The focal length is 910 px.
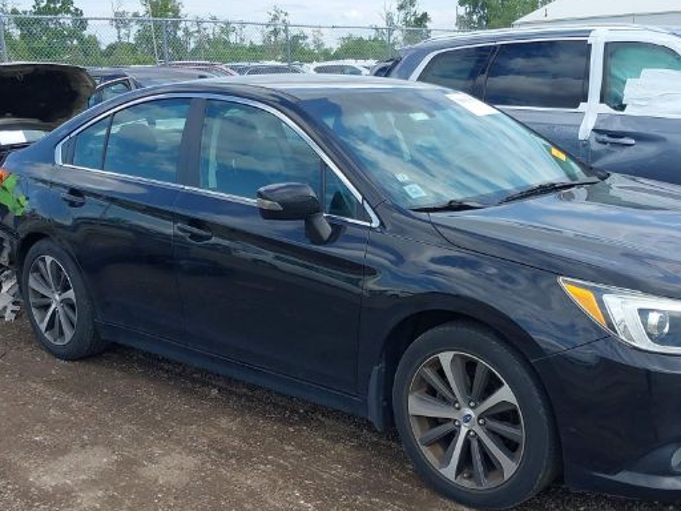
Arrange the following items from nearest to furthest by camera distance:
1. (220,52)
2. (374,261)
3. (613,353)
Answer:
(613,353) < (374,261) < (220,52)

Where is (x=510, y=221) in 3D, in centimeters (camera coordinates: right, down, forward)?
(68, -14, 362)

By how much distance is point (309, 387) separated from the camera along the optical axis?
13.3ft

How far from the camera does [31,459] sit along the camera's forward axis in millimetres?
4276

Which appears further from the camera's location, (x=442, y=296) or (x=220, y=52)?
(x=220, y=52)

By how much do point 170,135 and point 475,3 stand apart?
72.3 meters

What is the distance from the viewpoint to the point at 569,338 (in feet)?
10.2

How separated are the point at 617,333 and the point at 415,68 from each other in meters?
4.28

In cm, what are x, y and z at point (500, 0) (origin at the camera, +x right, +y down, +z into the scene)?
(1290, -2052, 7280)

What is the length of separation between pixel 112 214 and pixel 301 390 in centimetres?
154

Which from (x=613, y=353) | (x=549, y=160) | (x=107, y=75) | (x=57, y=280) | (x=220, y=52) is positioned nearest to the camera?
(x=613, y=353)

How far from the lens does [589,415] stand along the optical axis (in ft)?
10.1

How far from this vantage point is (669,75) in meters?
5.93

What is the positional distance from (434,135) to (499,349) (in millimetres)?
1407

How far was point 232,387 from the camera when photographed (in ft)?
16.7

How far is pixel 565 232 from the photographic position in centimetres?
349

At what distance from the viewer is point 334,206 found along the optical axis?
3.92 m

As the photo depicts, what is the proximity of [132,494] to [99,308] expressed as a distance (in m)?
1.53

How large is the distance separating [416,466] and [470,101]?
2.11 meters

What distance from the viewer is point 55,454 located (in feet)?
14.2

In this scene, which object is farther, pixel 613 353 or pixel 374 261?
pixel 374 261

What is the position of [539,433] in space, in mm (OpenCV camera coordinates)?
(712, 637, 3218)

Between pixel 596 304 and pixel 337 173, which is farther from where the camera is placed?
pixel 337 173
